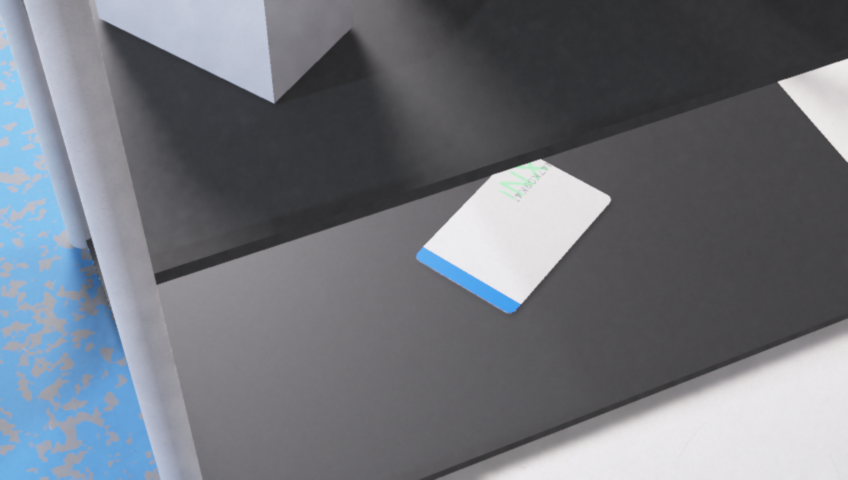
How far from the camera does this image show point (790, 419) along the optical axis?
0.56 meters

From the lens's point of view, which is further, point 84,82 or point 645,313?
point 645,313

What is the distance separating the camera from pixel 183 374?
56.4 cm

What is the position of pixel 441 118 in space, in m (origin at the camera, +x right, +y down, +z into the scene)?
(0.005, -0.038, 0.413)

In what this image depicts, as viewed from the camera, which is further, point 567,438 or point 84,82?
point 567,438

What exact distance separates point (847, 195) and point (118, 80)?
1.208ft

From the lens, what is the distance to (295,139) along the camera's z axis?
0.41 m

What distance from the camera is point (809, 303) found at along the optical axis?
1.943ft

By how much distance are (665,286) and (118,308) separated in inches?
11.75

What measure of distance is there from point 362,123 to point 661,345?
8.72 inches

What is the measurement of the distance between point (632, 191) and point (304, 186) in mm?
274

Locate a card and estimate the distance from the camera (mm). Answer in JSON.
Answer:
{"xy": [513, 232], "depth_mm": 615}

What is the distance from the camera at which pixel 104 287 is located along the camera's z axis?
1.944ft

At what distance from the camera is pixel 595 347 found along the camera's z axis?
0.57m

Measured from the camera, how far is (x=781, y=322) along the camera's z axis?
23.04 inches

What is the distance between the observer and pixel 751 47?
43.6 cm

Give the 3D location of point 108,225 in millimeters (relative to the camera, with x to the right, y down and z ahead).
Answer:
(-82, -4, 342)
